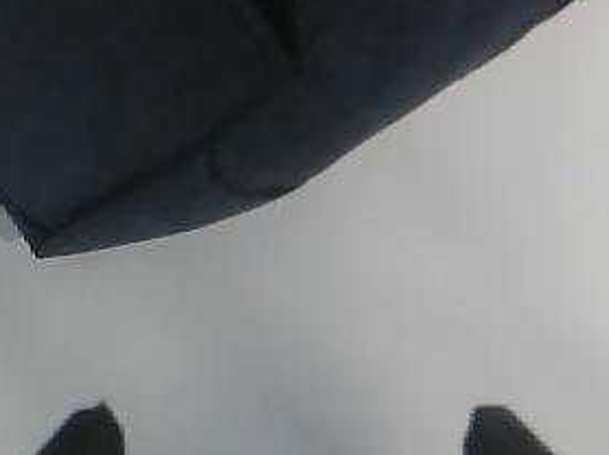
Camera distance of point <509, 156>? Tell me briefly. About 260 millimetres from the camera.
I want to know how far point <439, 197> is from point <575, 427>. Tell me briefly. Estimated: 62 millimetres.
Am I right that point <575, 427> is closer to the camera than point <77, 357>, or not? no
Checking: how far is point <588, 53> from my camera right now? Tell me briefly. 273 millimetres, roughly.
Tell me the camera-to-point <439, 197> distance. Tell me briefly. 252 millimetres.
